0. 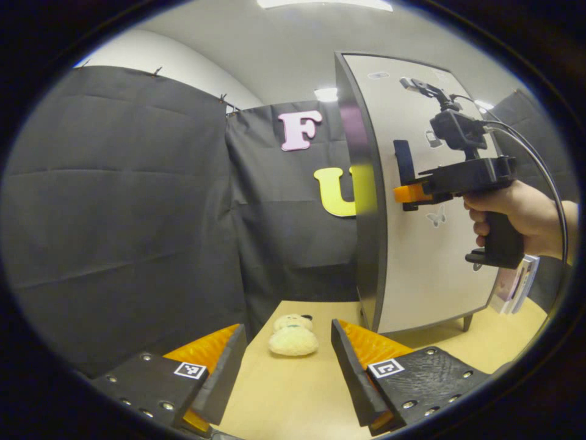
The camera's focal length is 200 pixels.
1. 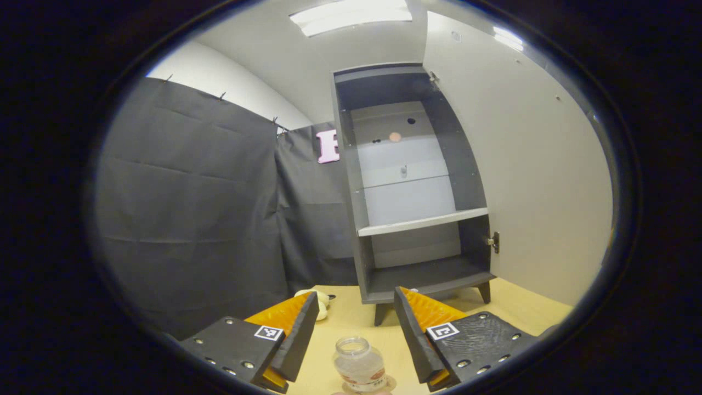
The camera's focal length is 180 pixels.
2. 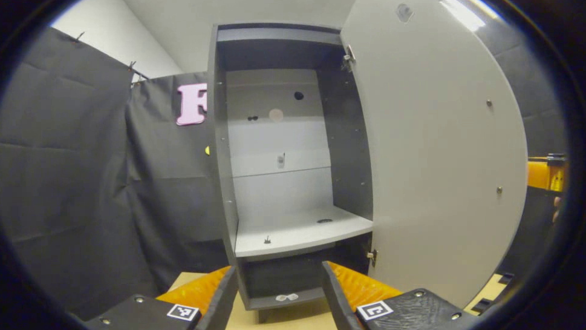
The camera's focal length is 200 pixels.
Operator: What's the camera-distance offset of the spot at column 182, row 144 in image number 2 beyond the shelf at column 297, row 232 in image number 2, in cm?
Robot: About 47.4 centimetres
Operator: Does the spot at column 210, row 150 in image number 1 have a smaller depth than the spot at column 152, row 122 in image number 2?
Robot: Yes
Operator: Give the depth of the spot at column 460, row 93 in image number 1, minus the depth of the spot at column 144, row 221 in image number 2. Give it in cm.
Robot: -44.5 centimetres
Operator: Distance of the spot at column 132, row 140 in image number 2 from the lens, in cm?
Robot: About 81.4 centimetres
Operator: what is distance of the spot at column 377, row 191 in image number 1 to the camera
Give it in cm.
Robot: About 71.3 centimetres
